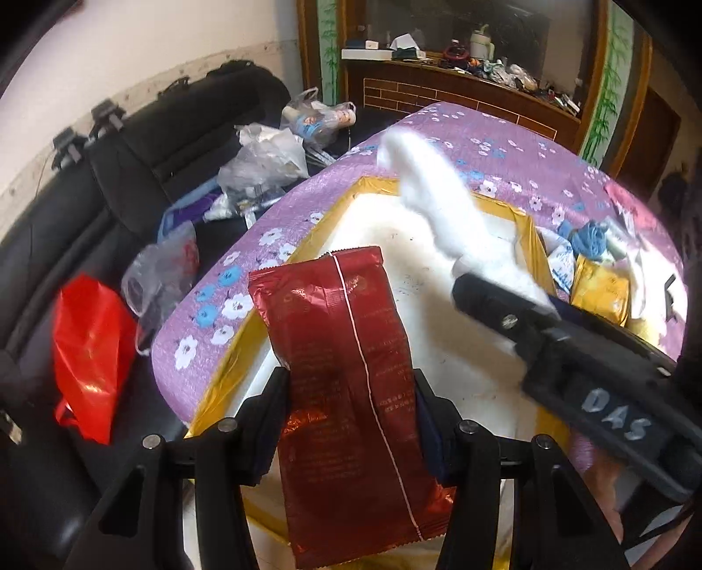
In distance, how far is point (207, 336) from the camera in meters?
0.188

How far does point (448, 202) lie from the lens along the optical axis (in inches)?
4.49

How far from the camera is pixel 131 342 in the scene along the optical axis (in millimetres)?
460

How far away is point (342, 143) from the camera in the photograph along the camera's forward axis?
1022mm

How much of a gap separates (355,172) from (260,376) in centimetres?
24.4

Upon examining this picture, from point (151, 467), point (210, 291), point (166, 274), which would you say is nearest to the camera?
point (151, 467)

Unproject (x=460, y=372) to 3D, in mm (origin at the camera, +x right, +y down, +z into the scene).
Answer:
(80, 49, 172)

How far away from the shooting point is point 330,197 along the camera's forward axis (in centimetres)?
27.8

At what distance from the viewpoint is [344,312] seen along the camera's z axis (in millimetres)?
115

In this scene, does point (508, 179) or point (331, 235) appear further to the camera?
point (508, 179)

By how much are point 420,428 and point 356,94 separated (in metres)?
1.559

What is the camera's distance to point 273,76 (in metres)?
0.974

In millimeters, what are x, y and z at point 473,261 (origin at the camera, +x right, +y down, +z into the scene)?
(57, -18, 110)

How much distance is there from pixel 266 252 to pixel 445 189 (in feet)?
0.557

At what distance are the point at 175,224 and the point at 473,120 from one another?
3.104 feet

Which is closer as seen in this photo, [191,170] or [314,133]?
[191,170]

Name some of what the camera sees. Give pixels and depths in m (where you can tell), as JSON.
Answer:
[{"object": "black sofa", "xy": [66, 228]}, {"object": "cluttered wooden shelf", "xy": [461, 70]}, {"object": "towel", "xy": [435, 197], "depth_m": 0.116}, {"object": "dark red foil packet", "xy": [342, 373], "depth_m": 0.107}, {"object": "red bag", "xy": [88, 351]}]

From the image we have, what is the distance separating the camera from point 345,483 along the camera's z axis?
0.090 m
